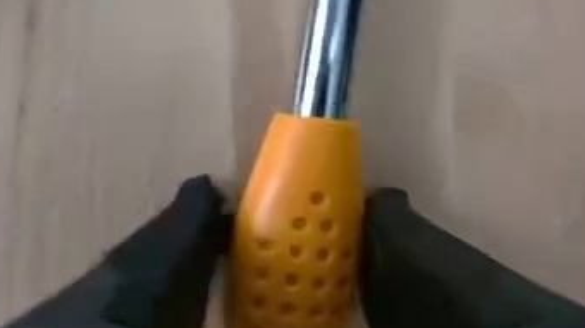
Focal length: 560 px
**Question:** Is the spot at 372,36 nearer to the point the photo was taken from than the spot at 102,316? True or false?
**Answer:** False

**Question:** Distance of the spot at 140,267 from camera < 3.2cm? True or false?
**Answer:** False

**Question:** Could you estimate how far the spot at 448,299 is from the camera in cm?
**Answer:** 7.1cm

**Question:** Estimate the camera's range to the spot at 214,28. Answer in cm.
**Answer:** 9.2cm

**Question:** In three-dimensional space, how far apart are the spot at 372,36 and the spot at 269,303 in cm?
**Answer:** 4.9cm

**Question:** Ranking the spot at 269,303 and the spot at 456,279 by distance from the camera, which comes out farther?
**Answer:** The spot at 269,303

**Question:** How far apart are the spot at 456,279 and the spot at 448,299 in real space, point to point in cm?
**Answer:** 0.3cm

